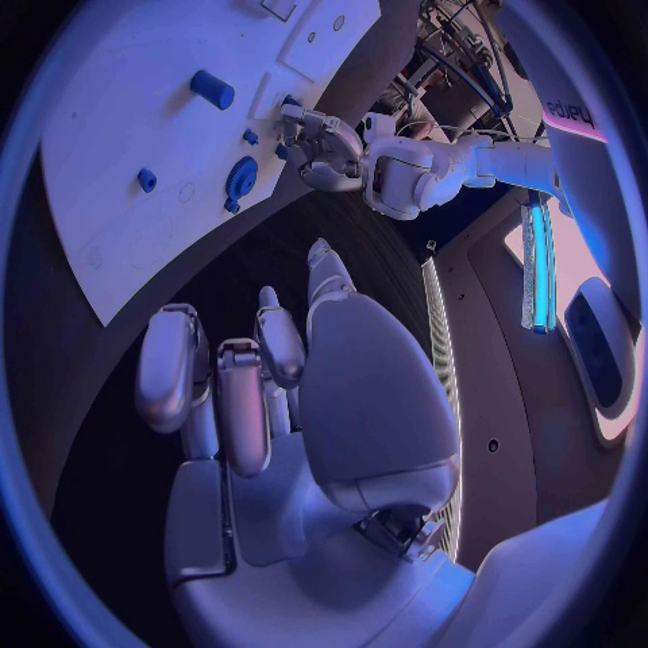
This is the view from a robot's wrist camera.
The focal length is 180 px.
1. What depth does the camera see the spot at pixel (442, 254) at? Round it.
247 cm
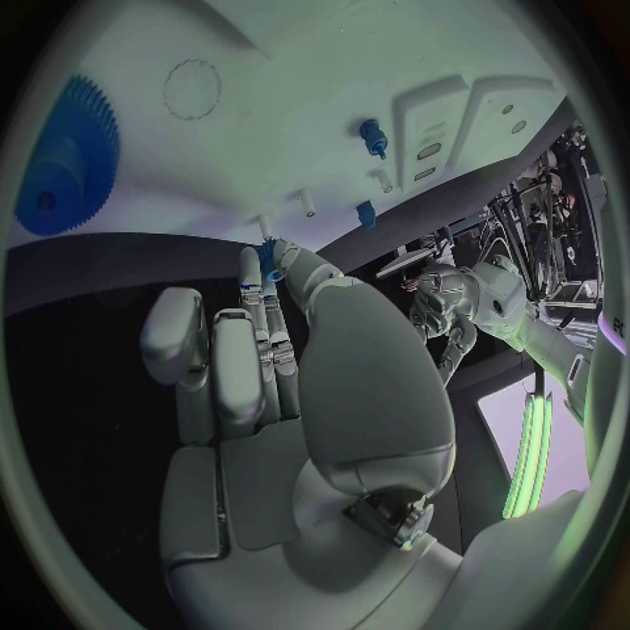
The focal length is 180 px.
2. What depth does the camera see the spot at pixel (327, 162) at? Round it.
11 cm
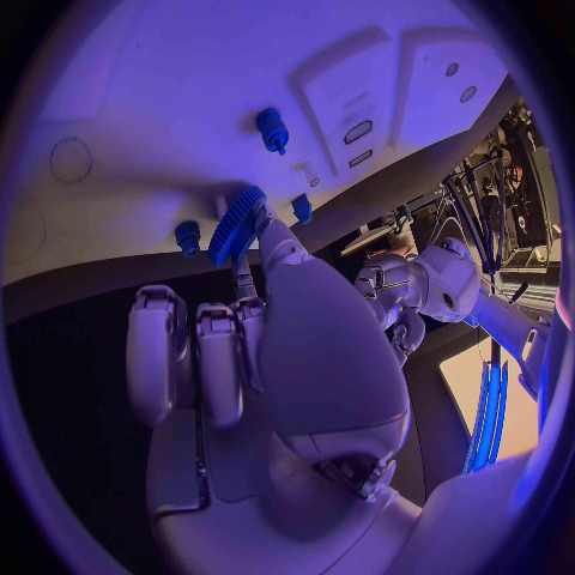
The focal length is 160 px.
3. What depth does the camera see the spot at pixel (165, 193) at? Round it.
8 cm
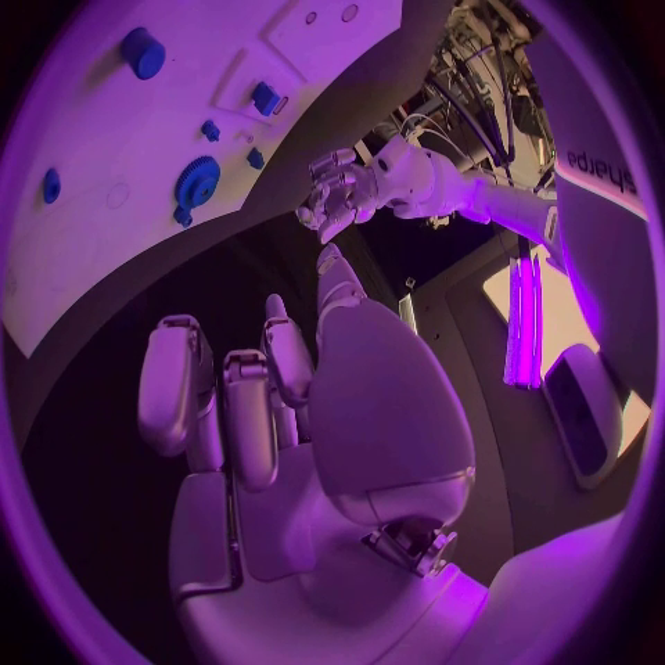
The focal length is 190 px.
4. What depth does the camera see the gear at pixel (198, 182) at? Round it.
16 cm
